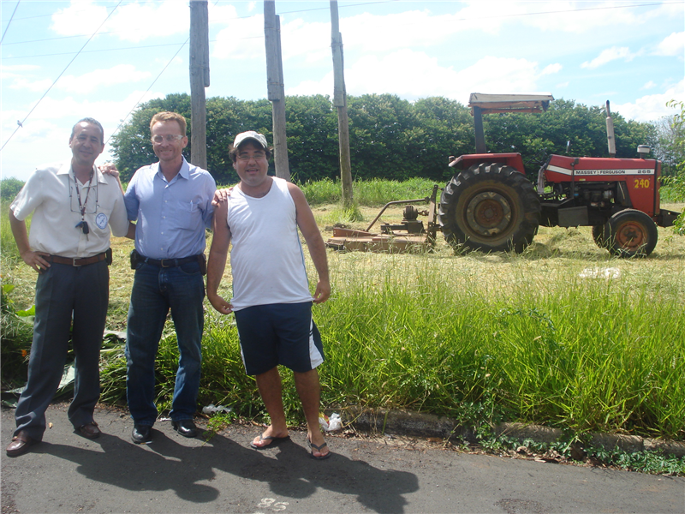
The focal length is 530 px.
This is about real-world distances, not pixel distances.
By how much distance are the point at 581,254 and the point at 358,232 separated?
3.68m

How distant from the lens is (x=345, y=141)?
14977mm

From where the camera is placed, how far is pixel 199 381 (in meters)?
3.75

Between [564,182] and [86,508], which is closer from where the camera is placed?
[86,508]

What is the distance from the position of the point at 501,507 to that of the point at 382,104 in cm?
3822

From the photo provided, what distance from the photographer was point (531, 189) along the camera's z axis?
27.9 ft

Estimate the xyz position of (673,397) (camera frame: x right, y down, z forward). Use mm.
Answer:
(1930, 816, 3109)

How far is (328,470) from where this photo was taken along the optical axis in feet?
9.86

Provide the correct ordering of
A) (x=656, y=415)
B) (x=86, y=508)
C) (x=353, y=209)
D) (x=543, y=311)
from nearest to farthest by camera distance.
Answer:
(x=86, y=508), (x=656, y=415), (x=543, y=311), (x=353, y=209)

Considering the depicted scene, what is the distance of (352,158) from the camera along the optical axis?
36906 millimetres

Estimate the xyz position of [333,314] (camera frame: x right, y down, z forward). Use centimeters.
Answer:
(-7, 46, 420)

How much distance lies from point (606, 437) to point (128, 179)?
3213cm

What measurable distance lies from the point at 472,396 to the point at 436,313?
68 centimetres

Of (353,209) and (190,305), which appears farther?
(353,209)

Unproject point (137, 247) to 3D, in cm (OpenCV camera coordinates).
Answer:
(-133, -6, 346)

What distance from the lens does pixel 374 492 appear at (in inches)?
109

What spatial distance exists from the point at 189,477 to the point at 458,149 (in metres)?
38.2

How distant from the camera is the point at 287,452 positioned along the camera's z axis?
3.22 meters

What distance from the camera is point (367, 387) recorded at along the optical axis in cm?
363

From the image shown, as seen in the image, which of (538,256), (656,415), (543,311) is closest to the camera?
(656,415)

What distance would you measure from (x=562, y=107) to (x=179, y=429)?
42021mm

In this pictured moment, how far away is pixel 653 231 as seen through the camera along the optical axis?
8336 millimetres
